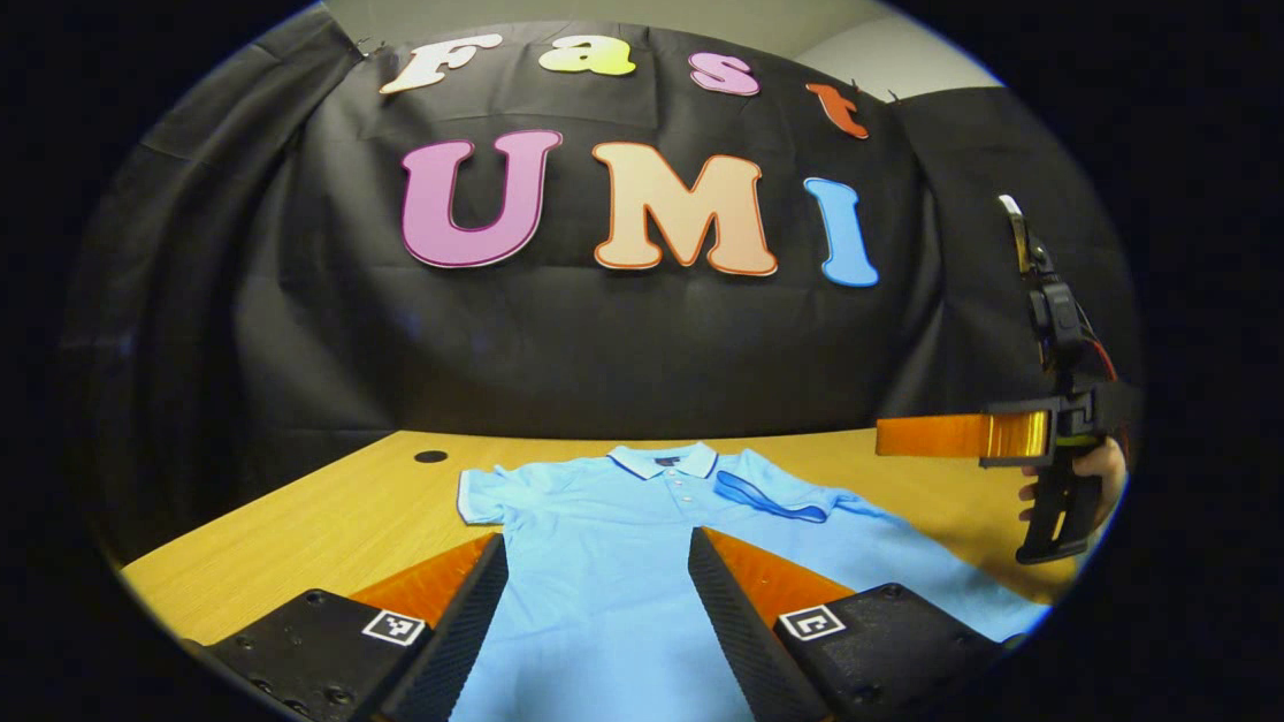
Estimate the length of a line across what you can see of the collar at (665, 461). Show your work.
Actual size ≈ 14.3 cm
Endpoints: (617, 463), (716, 459)
Size in the image = sqrt((716 - 617)^2 + (463 - 459)^2) = 99 px
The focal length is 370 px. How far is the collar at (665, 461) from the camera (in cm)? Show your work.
Depth = focal length * actual size / size in the image = 370 * 14.3 / 99 = 53.4 cm
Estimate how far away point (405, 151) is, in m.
0.529
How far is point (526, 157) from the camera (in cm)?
54.4
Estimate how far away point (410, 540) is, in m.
0.272
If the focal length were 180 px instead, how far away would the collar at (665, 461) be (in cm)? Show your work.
Depth = focal length * actual size / size in the image = 180 * 14.3 / 99 = 26.0 cm
